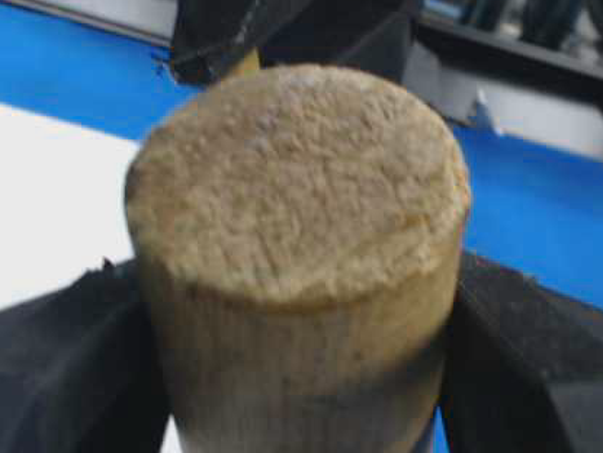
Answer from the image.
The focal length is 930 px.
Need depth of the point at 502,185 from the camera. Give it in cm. 67.8cm
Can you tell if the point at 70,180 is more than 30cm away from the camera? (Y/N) Y
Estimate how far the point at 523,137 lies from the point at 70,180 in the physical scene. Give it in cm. 35.8cm
